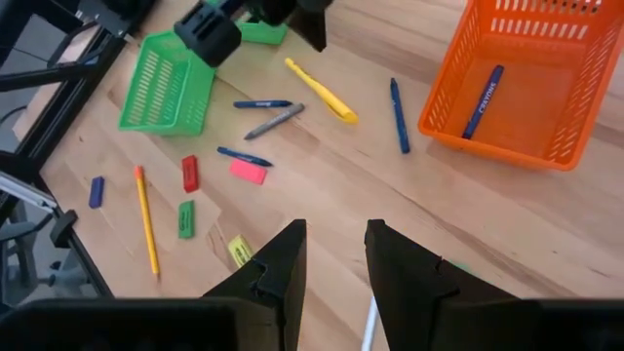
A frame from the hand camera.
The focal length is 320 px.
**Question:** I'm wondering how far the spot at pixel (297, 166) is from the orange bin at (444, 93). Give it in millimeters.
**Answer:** 173 mm

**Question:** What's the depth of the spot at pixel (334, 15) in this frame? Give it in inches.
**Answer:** 16.1 in

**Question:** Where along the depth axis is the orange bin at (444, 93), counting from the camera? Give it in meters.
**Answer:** 0.285 m

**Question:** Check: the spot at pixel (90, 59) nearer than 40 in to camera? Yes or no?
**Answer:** yes

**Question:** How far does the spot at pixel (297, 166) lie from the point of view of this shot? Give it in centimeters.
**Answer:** 37.1 cm

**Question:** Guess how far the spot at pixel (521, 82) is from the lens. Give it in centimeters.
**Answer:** 29.5 cm

